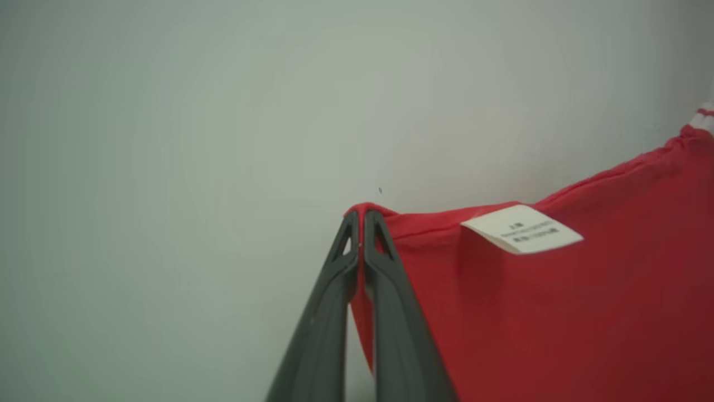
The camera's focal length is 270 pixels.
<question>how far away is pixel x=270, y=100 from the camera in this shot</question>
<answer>I'd estimate 316mm.</answer>
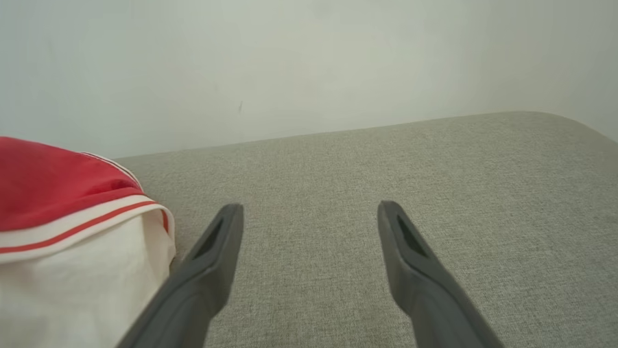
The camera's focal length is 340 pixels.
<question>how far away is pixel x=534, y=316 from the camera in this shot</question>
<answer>I'd estimate 170mm.</answer>
